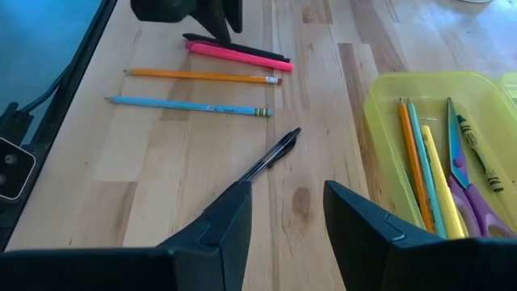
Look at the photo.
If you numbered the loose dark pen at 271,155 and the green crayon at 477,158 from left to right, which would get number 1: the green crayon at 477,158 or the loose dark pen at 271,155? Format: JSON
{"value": "the loose dark pen"}

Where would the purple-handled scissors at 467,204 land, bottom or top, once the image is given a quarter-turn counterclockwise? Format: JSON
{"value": "top"}

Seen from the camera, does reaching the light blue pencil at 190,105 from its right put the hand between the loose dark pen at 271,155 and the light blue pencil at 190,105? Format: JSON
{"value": "yes"}

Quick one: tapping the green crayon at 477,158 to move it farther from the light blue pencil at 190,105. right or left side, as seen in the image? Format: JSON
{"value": "left"}

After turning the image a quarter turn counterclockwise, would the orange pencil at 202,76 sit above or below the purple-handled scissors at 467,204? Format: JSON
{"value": "below"}

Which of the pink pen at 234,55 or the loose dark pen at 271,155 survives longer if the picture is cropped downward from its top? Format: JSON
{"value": "the loose dark pen"}

